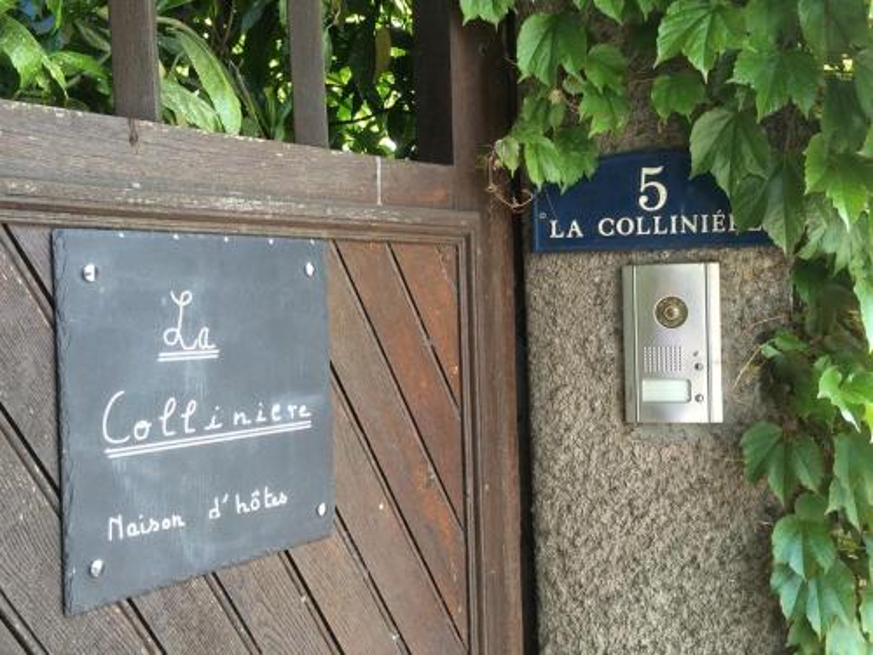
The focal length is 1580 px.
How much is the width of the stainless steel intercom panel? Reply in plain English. Measured across, the stainless steel intercom panel comes to 0.4 feet.
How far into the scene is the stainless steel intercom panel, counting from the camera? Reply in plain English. From the viewpoint of this photo, the stainless steel intercom panel is 5.9 feet away.
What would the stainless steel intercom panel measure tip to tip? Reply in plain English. Measured end to end, the stainless steel intercom panel is approximately 0.6 feet.
